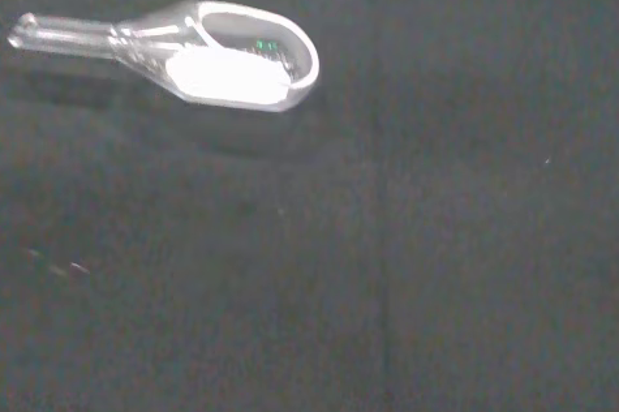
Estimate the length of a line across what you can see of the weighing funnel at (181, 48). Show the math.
Physical size: about 11.0 cm
Edge pixels: (12, 28), (320, 66)
Apparent size = sqrt((320 - 12)^2 + (66 - 28)^2) = 310 px
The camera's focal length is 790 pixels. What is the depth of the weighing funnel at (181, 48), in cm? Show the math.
Depth = focal length * physical size / apparent size = 790 * 11.0 / 310 = 28.0 cm
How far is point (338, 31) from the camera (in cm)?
32.2
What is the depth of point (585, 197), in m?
0.301
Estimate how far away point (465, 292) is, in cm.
26.7
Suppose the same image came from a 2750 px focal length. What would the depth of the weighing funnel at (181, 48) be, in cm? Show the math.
Depth = focal length * physical size / apparent size = 2750 * 11.0 / 310 = 97.6 cm
